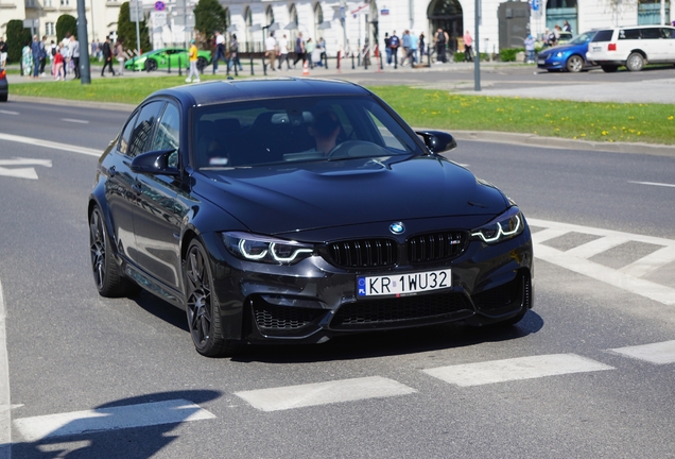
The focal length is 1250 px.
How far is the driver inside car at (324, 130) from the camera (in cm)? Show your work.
Opposite edges: (325, 110), (325, 155)
Actual span ≈ 27.7 cm
Apparent span = 155 - 110 = 45 px
Depth = focal length · actual span / apparent span = 1250 · 27.7 / 45 = 769.4 cm
